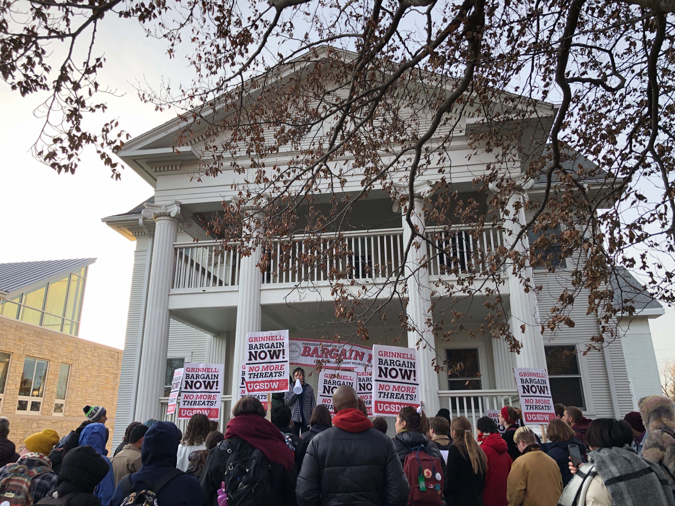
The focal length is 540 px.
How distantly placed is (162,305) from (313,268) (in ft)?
12.2

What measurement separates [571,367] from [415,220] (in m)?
5.82

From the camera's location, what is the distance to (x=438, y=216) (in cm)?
797

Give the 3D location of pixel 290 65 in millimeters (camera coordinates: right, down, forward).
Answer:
(-1021, -4104, 11758)

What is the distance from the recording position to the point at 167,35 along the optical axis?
303 inches

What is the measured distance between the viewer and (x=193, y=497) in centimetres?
342

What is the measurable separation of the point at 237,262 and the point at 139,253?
4731 millimetres

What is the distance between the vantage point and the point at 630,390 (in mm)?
13797

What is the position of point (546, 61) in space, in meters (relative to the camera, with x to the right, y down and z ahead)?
(2.89, -2.64, 7.43)

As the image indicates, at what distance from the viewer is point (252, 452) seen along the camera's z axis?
12.8ft

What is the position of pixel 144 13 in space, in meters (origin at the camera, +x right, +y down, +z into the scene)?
(-2.47, -3.08, 6.89)

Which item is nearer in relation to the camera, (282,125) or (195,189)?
(282,125)

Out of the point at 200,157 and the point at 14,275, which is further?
the point at 14,275

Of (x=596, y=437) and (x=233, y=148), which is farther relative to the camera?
(x=233, y=148)

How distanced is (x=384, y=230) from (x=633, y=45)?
6032 mm

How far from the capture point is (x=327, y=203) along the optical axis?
14.6 metres

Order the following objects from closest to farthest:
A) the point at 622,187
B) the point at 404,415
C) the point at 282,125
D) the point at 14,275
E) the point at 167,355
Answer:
the point at 404,415, the point at 622,187, the point at 282,125, the point at 167,355, the point at 14,275

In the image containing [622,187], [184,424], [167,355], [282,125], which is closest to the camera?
[622,187]

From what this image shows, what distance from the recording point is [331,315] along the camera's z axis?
1390 cm

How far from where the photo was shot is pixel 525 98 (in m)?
8.71

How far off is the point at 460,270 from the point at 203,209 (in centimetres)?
657

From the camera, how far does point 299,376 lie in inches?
381

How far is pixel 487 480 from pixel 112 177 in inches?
228
